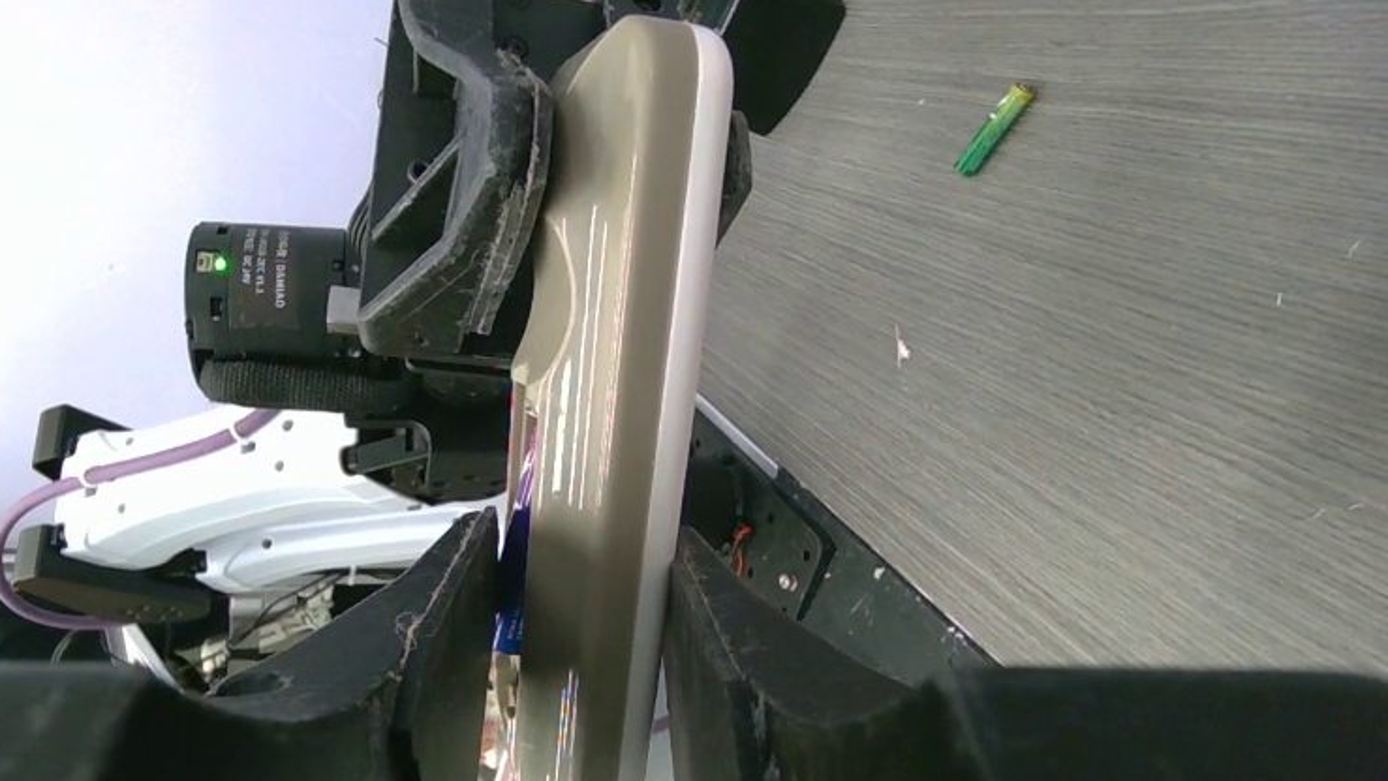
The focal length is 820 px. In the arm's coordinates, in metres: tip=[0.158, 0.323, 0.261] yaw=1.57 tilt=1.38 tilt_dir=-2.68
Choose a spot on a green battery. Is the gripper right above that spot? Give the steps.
Green battery: pixel (1009, 109)
Where the gripper would land: (1341, 565)
Offset right in the image ≈ -0.083 m
Offset up in the image ≈ 0.202 m
Image right, in the arm's axes = (cos(yaw), sin(yaw)) = (cos(1.57), sin(1.57)) = (0.001, 1.000)
Image up, in the arm's axes = (-sin(yaw), cos(yaw)) = (-1.000, 0.001)
Move = offset right × image right + offset up × image up = -0.083 × (0.001, 1.000) + 0.202 × (-1.000, 0.001) = (-0.202, -0.083) m
Goal = tip + move = (0.158, 0.323) + (-0.202, -0.083) = (-0.044, 0.240) m
Length of the move = √((-0.202)² + (-0.083)²) = 0.218 m
Lined up (within 0.02 m)? 0.218 ≥ 0.02, so no
